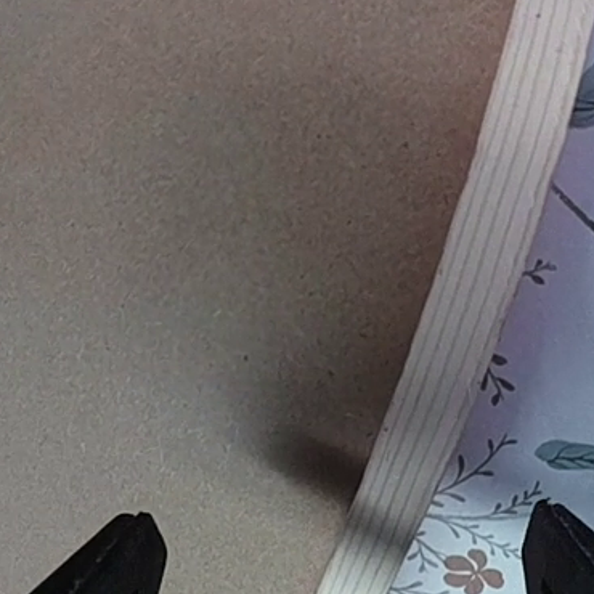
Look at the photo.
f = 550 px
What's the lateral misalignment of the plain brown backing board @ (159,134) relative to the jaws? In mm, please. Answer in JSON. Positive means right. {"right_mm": -46}
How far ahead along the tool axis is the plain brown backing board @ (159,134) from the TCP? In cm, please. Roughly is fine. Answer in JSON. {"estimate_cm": 7}
